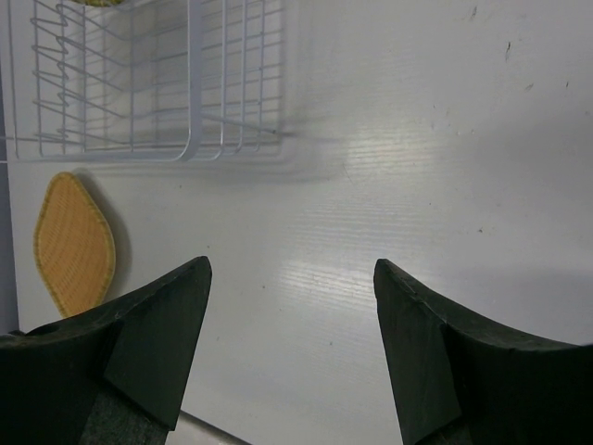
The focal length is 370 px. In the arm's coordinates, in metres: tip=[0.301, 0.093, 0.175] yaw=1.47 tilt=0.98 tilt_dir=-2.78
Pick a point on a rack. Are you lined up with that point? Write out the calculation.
Rack: pixel (194, 93)
Spot straight below the gripper: (413, 237)
Gap right in the picture ≈ -0.118 m
Gap up in the picture ≈ 0.103 m
Picture right, in the arm's axes = (cos(yaw), sin(yaw)) = (cos(1.47), sin(1.47)) = (0.101, 0.995)
Picture up, in the arm's axes = (-sin(yaw), cos(yaw)) = (-0.995, 0.101)
Move = gap right · picture right + gap up · picture up = -0.118 · (0.101, 0.995) + 0.103 · (-0.995, 0.101) = (-0.114, -0.107) m
Goal = tip + move = (0.301, 0.093) + (-0.114, -0.107) = (0.187, -0.014) m
Distance to move = √((-0.114)² + (-0.107)²) = 0.156 m
Lined up (within 0.02 m)? 0.156 ≥ 0.02, so no
